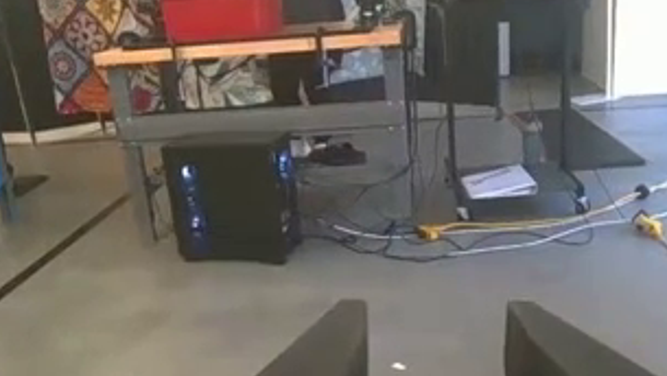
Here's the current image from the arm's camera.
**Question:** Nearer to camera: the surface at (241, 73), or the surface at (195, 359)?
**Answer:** the surface at (195, 359)

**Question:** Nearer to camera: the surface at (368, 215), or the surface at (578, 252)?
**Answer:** the surface at (578, 252)

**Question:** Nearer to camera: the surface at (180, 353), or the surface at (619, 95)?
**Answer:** the surface at (180, 353)

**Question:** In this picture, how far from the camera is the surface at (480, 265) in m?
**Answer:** 2.72 m

